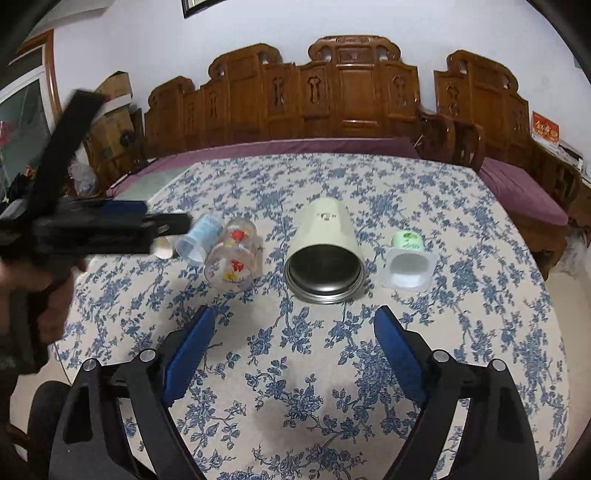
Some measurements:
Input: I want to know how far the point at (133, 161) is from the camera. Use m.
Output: I'd estimate 1.491 metres.
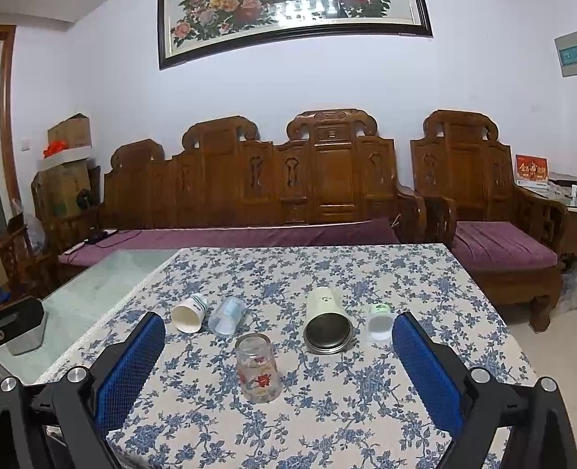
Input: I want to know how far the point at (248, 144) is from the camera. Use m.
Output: I'd estimate 1.643 metres.
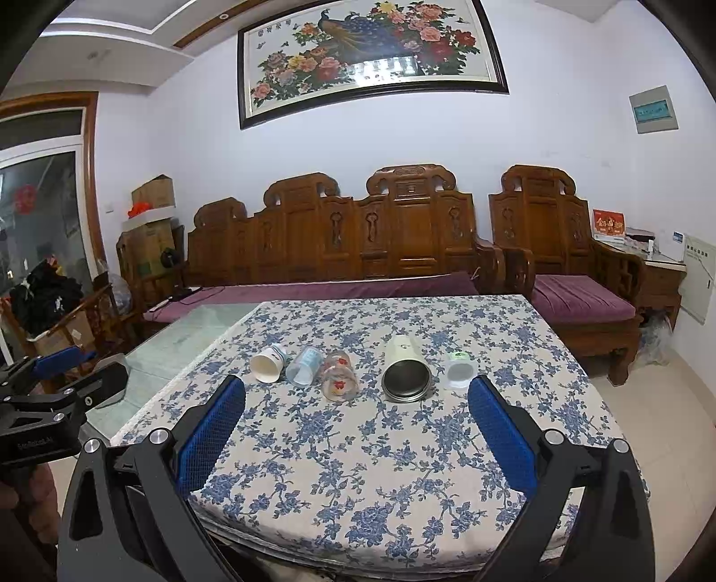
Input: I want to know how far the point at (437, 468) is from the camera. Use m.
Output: I'd estimate 0.329 metres.
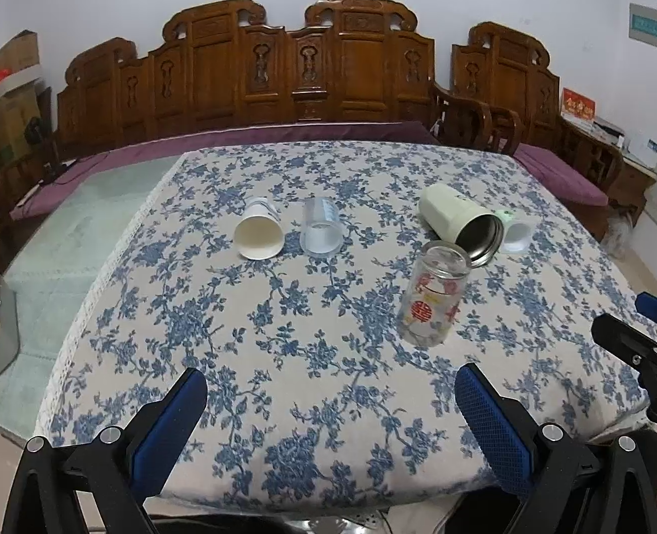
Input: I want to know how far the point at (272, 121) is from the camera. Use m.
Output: I'd estimate 1.329 metres.
